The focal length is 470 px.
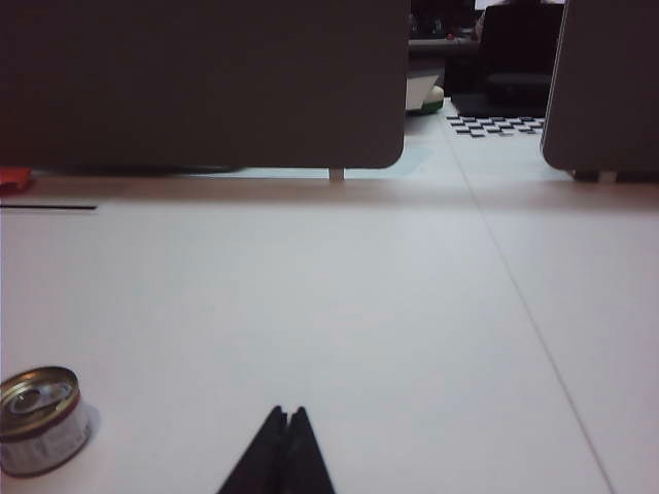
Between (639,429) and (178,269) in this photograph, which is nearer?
(639,429)

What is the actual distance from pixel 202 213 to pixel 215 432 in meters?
0.378

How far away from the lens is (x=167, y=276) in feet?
1.594

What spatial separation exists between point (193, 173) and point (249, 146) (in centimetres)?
13.0

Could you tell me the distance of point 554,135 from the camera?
69.7cm

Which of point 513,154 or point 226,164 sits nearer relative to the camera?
point 226,164

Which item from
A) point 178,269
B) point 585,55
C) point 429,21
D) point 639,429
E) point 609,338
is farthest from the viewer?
point 429,21

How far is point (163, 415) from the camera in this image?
1.049 ft

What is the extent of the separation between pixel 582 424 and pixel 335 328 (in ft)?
0.634

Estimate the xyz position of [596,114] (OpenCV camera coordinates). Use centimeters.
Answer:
(37.3, -18.7, 67.3)

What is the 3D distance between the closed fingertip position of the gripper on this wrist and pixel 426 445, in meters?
0.228

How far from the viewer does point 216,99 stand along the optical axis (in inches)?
26.91

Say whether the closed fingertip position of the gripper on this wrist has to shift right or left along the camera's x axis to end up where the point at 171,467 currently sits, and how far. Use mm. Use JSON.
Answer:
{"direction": "left", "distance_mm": 90}

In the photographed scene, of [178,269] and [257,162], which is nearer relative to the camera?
[178,269]

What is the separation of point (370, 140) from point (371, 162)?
34 mm

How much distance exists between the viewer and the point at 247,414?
319 mm

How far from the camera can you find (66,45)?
660mm

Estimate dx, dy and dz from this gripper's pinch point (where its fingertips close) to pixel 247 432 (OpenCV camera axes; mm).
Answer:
(-48, 85, 210)

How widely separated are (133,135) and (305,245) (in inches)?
14.45

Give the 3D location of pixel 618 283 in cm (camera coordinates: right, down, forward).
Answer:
(27.9, 3.8, 46.4)

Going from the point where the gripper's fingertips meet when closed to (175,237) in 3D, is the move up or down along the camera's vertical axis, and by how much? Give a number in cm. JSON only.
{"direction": "up", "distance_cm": 4.7}

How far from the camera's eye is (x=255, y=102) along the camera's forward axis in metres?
0.682

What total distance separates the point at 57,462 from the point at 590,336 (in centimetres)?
39.9

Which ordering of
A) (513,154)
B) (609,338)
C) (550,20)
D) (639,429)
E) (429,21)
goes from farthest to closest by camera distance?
(429,21) → (550,20) → (513,154) → (609,338) → (639,429)

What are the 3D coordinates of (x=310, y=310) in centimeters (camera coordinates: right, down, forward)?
(-2.3, 5.9, 42.8)

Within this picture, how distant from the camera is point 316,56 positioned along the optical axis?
644 mm

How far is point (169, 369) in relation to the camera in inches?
14.13
